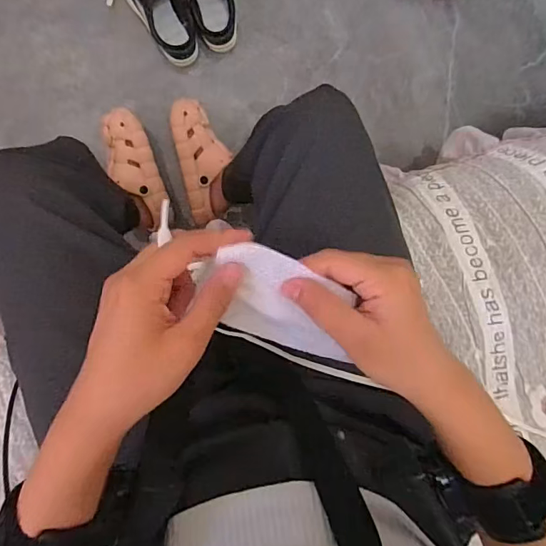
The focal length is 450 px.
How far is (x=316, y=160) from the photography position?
45.1 centimetres

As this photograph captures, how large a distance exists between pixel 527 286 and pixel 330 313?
0.36m

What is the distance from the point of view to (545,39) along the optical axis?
91.1 cm

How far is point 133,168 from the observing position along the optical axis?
2.615 feet

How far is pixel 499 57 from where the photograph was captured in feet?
3.01

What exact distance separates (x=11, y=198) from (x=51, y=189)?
0.04 m

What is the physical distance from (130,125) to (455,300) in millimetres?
615

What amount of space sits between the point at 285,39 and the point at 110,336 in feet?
2.71

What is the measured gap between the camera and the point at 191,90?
0.89m

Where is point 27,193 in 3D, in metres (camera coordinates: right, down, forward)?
(-0.249, -0.083, 0.438)

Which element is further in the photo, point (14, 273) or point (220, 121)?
point (220, 121)

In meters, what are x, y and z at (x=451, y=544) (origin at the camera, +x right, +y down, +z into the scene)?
(0.112, 0.168, 0.316)

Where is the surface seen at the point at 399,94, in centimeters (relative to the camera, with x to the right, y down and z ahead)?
(26.5, -38.2, 91.3)

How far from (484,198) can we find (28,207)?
1.653 feet

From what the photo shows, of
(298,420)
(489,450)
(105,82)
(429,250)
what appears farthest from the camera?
(105,82)

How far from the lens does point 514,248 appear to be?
515 millimetres

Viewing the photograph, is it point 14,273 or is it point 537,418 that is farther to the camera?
point 537,418

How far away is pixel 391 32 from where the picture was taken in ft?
2.92

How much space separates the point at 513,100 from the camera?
3.067ft

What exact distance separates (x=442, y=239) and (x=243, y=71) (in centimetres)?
58.6

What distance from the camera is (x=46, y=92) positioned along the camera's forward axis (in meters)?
0.85

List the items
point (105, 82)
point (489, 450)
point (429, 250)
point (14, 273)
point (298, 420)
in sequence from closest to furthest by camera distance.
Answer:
point (489, 450) < point (298, 420) < point (14, 273) < point (429, 250) < point (105, 82)
